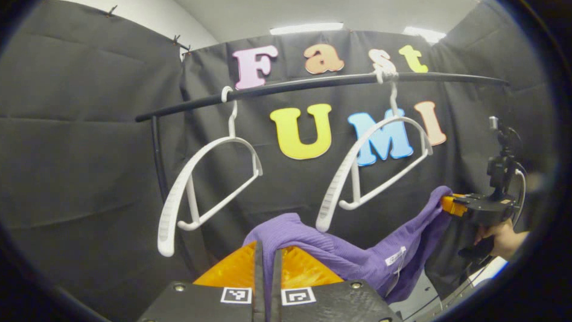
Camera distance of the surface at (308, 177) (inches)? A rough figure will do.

Approximately 37in.

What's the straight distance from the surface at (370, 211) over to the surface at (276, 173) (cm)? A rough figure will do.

Roughly 54cm in a straight line.

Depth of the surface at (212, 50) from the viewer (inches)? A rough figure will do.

It's about 39in away.

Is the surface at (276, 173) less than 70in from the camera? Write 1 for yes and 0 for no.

1

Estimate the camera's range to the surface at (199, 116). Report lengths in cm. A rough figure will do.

Close to 93cm.

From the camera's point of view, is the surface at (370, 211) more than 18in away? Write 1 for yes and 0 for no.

1

